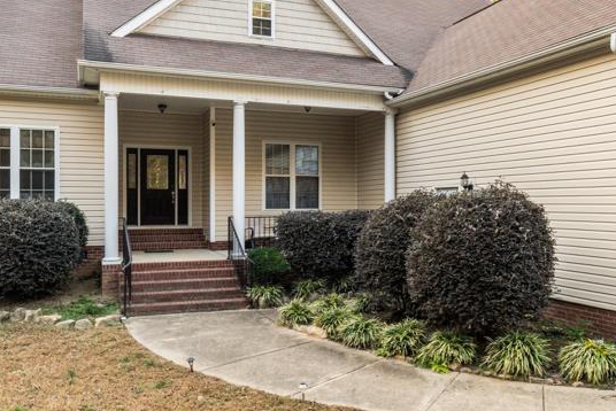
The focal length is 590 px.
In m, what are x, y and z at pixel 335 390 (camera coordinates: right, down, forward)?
(0.29, 1.85, 5.77)

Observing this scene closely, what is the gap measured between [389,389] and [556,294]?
4.07 meters

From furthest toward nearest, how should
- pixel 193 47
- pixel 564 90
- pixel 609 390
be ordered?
pixel 193 47 → pixel 564 90 → pixel 609 390

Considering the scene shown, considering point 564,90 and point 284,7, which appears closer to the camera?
point 564,90

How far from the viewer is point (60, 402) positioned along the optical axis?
5504 millimetres

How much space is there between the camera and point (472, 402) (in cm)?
537

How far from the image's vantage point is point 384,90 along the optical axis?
485 inches

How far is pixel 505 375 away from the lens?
614 cm

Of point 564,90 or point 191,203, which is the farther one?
point 191,203

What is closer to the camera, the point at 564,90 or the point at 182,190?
the point at 564,90

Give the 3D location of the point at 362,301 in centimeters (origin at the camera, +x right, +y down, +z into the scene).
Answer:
(87, 148, 888)

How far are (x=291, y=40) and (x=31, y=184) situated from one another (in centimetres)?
622

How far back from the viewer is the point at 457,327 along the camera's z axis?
22.8 ft

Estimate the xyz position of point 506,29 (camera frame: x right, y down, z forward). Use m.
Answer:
(3.85, -3.37, 11.11)

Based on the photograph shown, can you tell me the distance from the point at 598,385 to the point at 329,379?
2.80 meters

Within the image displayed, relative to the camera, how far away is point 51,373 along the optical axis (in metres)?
6.43

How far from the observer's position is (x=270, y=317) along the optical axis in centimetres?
943

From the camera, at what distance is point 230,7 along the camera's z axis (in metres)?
12.9

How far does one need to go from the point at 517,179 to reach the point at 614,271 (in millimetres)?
2322

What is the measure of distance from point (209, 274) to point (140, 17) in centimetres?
533

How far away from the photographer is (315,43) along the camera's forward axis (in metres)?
13.4

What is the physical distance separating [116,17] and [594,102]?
9370 millimetres

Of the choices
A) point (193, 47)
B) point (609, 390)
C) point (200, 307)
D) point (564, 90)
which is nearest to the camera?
point (609, 390)
